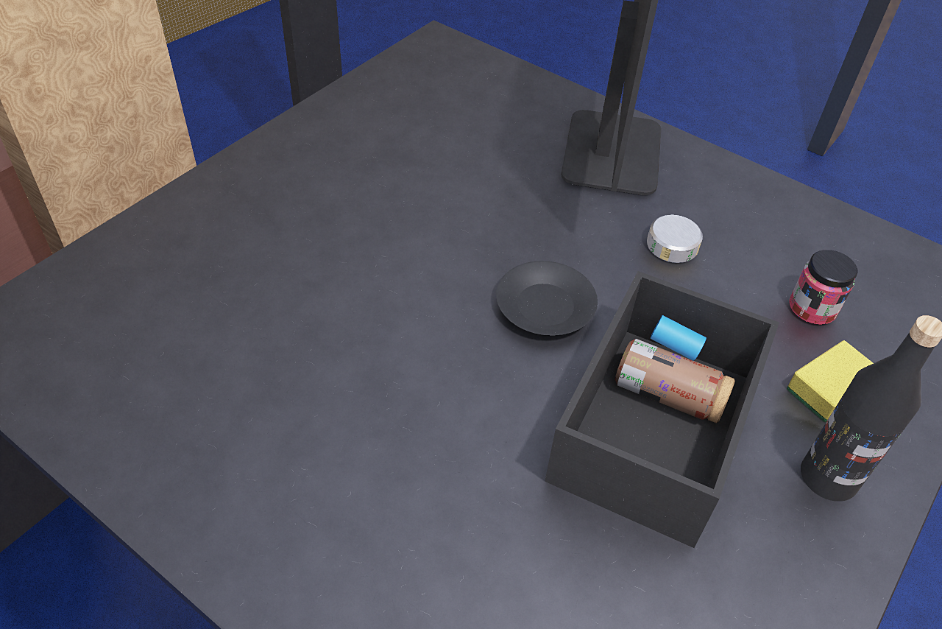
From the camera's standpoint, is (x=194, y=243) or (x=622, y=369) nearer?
(x=622, y=369)

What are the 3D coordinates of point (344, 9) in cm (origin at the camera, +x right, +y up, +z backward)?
(-48.7, 116.9, -327.5)

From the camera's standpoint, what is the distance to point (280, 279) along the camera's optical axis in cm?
132.1

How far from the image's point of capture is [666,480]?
38.67 inches

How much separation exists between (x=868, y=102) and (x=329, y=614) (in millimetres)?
2783

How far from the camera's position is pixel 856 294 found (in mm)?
1352

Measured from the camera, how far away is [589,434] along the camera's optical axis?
1.150 m

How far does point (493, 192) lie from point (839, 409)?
2.262 feet

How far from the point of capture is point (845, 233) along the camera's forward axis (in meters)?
1.449

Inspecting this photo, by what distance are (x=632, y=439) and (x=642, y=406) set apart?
0.058 m

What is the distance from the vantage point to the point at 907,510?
1.097 m

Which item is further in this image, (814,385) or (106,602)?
(106,602)

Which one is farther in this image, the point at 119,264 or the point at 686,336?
the point at 119,264

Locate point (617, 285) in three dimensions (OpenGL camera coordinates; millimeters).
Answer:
(230, 46, -1344)

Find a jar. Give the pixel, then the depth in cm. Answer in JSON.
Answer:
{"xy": [674, 381], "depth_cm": 113.9}

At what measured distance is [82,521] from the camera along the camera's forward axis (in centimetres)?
181.8

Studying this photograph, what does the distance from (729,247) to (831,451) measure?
0.457m

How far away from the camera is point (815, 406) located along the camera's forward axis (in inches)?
46.65

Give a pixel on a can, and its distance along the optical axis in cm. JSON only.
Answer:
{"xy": [674, 239], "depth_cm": 137.0}
